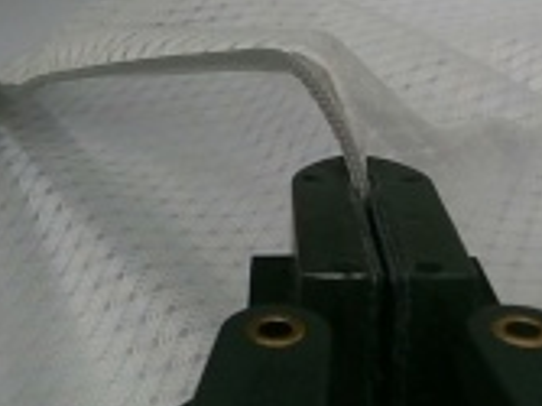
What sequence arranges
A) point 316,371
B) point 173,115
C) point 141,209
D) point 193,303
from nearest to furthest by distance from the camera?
point 316,371 < point 193,303 < point 141,209 < point 173,115

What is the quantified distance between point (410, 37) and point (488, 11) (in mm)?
31

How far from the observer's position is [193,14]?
0.237m

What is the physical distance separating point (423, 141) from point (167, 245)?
0.244 feet

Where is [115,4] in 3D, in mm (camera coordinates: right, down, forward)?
(-54, -69, 244)

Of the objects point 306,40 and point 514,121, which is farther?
point 306,40

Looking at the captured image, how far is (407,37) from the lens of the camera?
0.221 m

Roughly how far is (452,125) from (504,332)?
0.429 feet

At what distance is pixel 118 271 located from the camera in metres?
0.168

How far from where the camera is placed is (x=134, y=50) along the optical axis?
8.51 inches

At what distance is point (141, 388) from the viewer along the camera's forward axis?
0.151 meters

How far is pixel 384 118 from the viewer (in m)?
0.197

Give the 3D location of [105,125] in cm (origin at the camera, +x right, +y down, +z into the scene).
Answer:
(-4.7, -2.2, 20.3)

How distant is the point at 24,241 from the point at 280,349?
126mm

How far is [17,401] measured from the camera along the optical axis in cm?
15.1

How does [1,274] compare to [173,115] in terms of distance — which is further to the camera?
[173,115]

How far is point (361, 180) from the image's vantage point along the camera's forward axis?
0.108 meters

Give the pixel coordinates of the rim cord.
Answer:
[160, 66]
